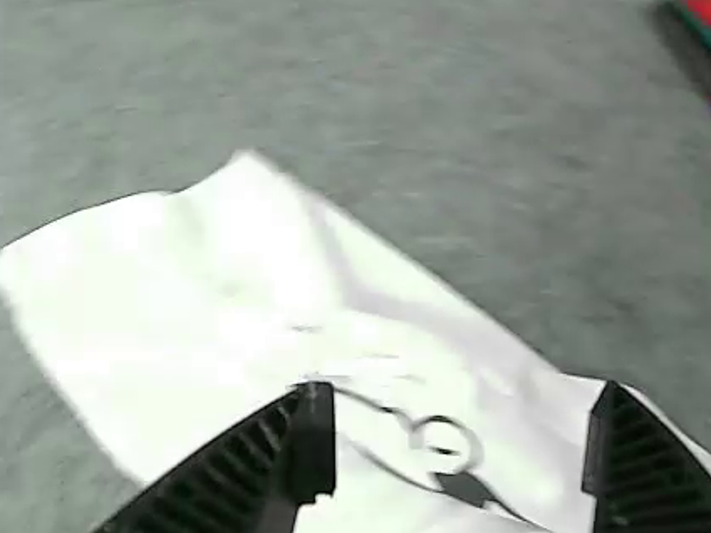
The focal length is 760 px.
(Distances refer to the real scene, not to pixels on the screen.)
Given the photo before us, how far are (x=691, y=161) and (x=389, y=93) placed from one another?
159 mm

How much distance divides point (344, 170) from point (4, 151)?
0.18 metres

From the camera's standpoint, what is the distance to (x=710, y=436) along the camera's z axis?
1.105 feet

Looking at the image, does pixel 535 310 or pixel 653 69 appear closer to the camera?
pixel 535 310

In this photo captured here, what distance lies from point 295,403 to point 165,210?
0.28 meters

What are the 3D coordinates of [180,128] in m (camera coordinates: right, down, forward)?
(-0.094, -0.074, 0.410)

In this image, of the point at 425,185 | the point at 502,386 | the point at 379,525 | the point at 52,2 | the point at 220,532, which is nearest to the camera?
the point at 220,532

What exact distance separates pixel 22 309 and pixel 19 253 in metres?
0.03

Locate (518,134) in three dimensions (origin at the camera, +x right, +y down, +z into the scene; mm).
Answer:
(85, -69, 399)

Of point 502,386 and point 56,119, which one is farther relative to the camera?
point 56,119

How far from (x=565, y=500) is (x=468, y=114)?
20.1 cm

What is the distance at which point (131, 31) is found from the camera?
0.44 meters

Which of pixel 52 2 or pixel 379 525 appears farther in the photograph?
pixel 52 2

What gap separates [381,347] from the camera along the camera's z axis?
0.35 m

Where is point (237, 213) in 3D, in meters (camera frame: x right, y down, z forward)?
(-0.060, -0.027, 0.388)

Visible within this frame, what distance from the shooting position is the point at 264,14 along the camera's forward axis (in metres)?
0.44

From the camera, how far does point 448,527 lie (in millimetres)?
299

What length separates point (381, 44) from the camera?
0.43 m

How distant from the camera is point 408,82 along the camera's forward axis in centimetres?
41.5

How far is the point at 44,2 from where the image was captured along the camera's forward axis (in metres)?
0.45

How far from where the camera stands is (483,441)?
0.33 metres

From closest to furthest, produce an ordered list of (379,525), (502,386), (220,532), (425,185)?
(220,532) → (379,525) → (502,386) → (425,185)

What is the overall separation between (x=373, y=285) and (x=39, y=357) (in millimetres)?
161
